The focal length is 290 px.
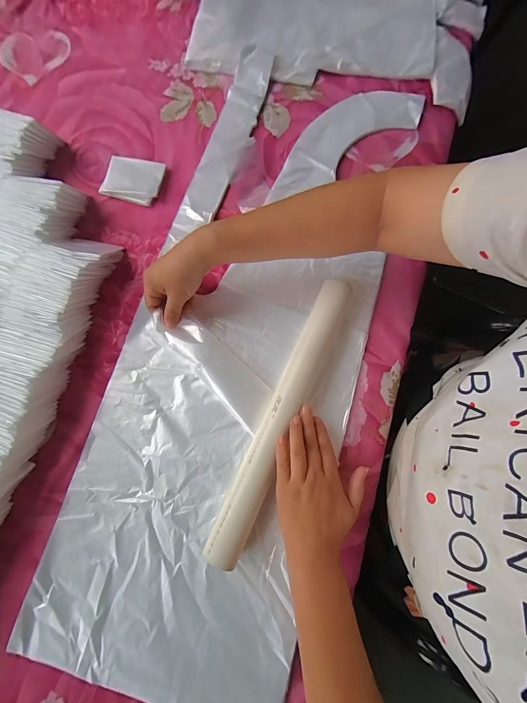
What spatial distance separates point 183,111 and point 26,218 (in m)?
0.297

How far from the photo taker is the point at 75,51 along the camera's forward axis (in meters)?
0.517

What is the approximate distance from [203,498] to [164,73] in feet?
2.205

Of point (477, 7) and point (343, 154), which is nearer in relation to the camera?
point (343, 154)

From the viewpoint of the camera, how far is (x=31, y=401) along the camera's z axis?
32.4 cm

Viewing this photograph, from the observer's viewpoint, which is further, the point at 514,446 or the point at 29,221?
the point at 29,221

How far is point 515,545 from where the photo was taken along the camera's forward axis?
178 mm

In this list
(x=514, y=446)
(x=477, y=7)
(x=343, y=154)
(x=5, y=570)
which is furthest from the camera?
(x=477, y=7)

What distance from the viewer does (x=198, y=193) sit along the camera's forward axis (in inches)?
17.52

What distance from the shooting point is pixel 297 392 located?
0.344 m

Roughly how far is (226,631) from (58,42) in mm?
920

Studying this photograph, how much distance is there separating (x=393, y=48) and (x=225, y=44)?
0.879 feet

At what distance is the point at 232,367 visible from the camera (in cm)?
37.1

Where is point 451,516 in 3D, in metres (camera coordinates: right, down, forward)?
(0.143, 0.129, 0.220)

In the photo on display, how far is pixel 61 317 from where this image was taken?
0.353 meters

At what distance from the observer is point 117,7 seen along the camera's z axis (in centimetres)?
54.2

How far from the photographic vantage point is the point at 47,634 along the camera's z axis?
294 mm

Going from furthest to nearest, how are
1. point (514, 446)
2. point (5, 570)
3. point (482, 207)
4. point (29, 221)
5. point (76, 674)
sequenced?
point (29, 221) → point (5, 570) → point (76, 674) → point (482, 207) → point (514, 446)

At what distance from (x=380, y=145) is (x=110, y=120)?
0.430 metres

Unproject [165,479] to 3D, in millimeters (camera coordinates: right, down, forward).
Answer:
(-124, 162, 345)

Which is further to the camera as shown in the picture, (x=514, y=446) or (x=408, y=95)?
(x=408, y=95)

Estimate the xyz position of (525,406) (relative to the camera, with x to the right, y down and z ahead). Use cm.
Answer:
(17.8, 4.0, 20.4)

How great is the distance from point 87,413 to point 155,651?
281 mm
